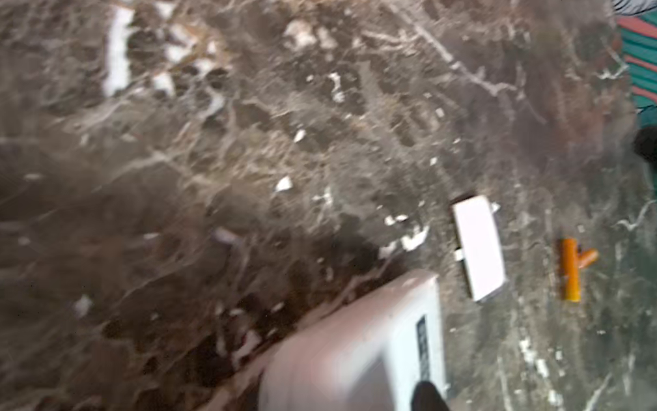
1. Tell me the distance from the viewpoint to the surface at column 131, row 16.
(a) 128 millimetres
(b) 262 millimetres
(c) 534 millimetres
a
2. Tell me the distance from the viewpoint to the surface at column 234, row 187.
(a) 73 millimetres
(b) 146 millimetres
b
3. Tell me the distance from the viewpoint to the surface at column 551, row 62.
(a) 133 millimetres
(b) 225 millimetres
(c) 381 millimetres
c
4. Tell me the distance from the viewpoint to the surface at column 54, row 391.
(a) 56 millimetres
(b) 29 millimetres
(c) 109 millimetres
c
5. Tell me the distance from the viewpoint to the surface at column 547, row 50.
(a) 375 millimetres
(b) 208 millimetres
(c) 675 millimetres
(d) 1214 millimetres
a
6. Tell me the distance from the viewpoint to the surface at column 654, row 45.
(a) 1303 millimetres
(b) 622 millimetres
b
